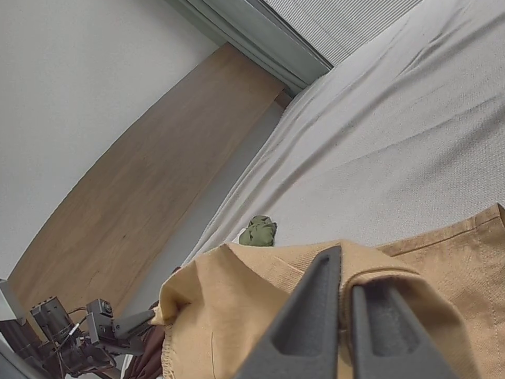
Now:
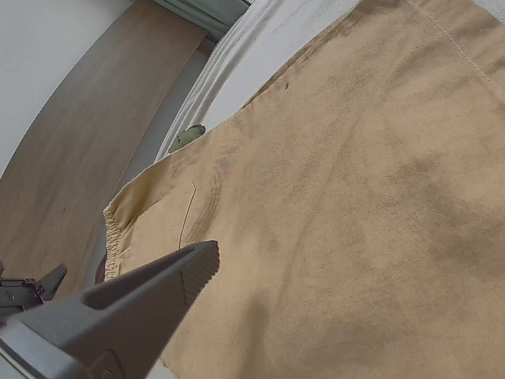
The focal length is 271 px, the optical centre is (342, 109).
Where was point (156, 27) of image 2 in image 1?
[237, 75]
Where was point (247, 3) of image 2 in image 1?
[326, 65]
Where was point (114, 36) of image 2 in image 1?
[197, 79]
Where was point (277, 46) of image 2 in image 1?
[362, 188]
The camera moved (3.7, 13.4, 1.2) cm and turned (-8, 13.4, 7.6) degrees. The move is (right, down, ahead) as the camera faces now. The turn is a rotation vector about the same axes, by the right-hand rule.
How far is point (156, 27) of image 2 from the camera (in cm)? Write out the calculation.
In image 1: (237, 75)
Lens distortion: too large to triangulate
Depth by eye: about 107.0 cm
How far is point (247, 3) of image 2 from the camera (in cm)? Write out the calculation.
In image 1: (326, 65)
Lens distortion: too large to triangulate
Depth by eye: about 121.0 cm
